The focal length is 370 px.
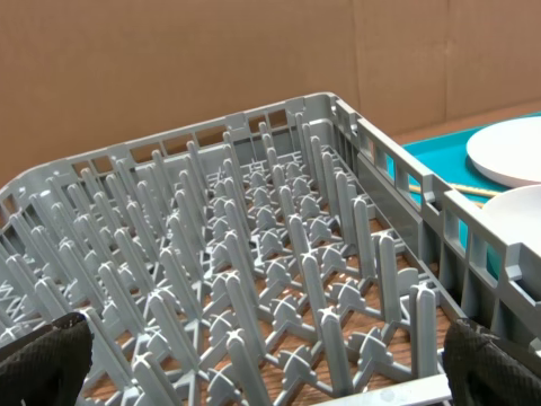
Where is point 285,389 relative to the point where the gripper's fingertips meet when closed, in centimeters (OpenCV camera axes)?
(1.2, 9.4, 15.4)

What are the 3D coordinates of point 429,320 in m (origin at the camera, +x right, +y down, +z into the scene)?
(0.087, 0.064, 0.199)

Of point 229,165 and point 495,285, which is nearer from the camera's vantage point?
point 495,285

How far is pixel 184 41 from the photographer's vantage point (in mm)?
526

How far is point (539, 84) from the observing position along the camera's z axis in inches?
23.89

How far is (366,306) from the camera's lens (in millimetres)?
296

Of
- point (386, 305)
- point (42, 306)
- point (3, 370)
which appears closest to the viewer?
point (3, 370)

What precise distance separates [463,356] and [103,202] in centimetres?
50.1

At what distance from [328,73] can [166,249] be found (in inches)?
15.67

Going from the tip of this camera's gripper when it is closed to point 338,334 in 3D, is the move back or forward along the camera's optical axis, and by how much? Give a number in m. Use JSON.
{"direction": "forward", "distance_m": 0.105}

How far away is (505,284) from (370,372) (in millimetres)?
106

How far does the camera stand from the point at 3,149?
59.6 centimetres

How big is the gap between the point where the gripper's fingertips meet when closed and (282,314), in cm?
21.1

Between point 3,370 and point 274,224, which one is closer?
point 3,370

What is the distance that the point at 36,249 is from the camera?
464mm

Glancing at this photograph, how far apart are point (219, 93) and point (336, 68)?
0.602ft

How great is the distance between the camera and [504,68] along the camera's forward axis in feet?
1.925

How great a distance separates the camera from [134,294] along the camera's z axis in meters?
0.376

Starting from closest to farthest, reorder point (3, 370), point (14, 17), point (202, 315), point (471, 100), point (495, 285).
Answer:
1. point (3, 370)
2. point (495, 285)
3. point (202, 315)
4. point (14, 17)
5. point (471, 100)

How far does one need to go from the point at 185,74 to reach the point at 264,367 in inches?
17.08

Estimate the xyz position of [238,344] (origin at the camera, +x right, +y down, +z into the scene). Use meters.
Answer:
(-0.017, 0.076, 0.197)

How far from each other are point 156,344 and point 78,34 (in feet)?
1.485

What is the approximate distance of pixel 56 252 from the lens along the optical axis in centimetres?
43.8

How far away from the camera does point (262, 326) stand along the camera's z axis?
324 mm

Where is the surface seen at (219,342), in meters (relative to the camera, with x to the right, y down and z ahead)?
(-0.042, 0.114, 0.298)

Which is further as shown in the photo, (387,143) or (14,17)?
(14,17)

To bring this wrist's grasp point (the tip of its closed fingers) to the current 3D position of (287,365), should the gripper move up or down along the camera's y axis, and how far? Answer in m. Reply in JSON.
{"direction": "down", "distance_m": 0.076}
